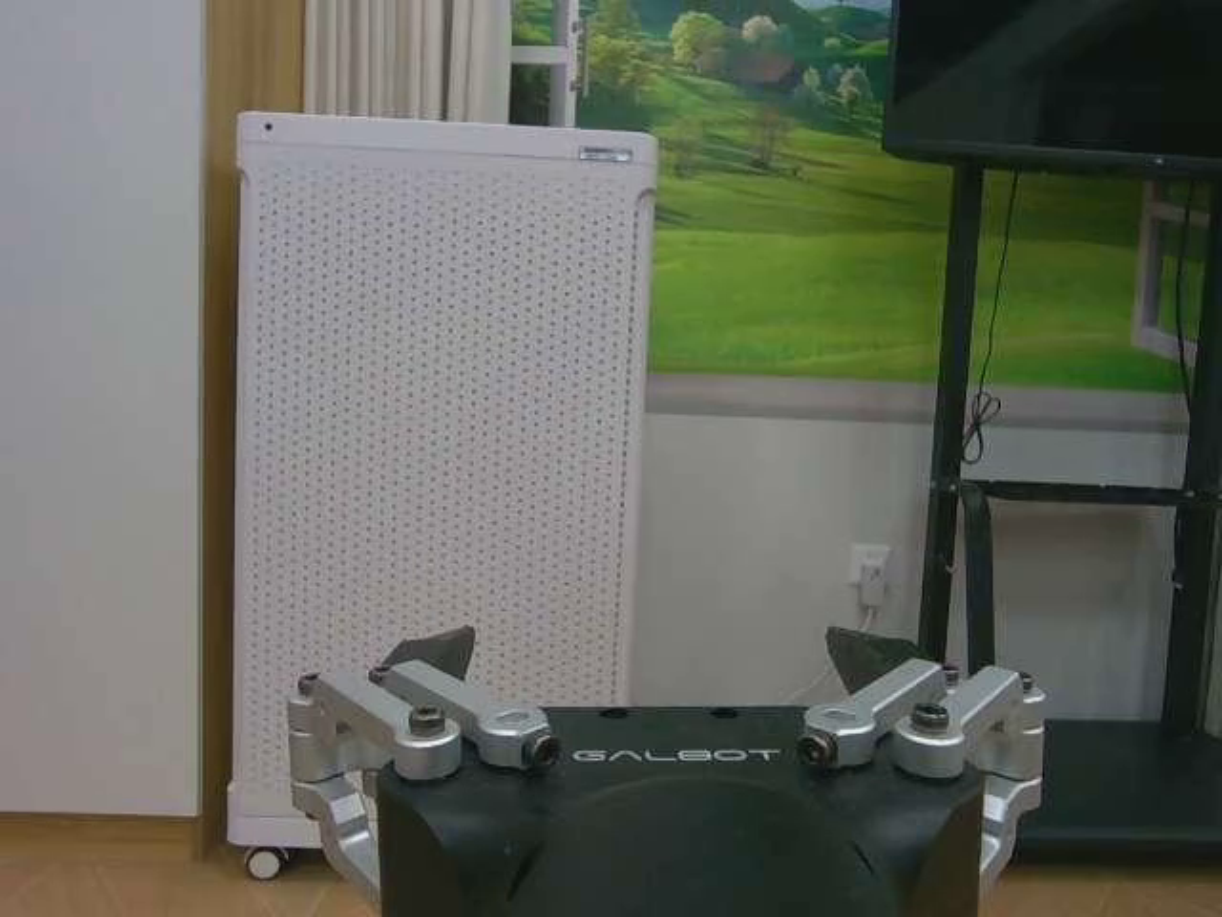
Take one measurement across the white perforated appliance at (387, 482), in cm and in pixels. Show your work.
Real size ≈ 54.6 cm
Edge pixels: (238, 478), (639, 491)
Size in the image = √((639 − 238)² + (491 − 478)²) = 401 px
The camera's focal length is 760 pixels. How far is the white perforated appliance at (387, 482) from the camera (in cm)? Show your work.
Depth = focal length × real size ÷ size in the image = 760 × 54.6 ÷ 401 = 103.5 cm
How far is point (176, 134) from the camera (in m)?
1.015
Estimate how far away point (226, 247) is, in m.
1.080
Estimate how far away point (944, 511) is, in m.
1.426
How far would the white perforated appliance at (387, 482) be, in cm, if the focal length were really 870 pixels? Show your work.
Depth = focal length × real size ÷ size in the image = 870 × 54.6 ÷ 401 = 118.5 cm
